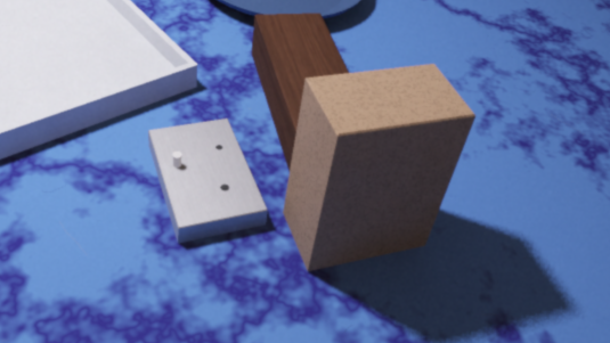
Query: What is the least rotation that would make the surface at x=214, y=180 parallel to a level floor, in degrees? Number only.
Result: 1
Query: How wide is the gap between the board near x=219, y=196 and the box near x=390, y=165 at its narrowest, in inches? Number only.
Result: 0.5
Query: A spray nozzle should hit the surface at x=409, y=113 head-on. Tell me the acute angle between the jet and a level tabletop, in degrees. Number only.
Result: 90
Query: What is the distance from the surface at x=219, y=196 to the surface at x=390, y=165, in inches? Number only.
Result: 4.1
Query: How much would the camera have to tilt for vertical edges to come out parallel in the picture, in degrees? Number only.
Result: 45
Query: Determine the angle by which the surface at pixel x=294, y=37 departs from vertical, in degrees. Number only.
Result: 90
